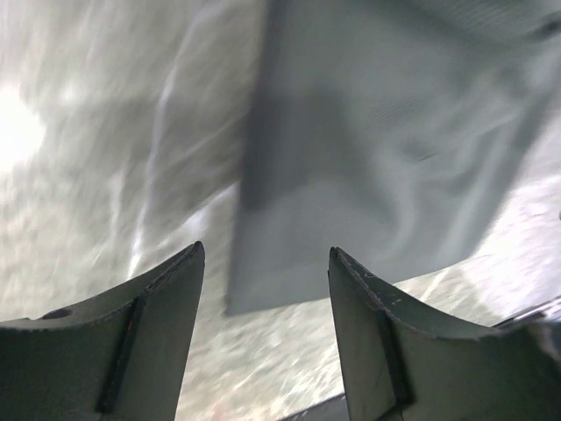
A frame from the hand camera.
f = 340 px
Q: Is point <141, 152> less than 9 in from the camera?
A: yes
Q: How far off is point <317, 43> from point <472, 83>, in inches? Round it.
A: 5 in
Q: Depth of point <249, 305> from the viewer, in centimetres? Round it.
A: 23 cm
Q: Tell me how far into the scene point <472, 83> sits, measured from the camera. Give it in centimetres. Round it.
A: 21 cm
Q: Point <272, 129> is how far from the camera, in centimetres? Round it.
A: 17 cm
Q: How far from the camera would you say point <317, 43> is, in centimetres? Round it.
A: 15 cm
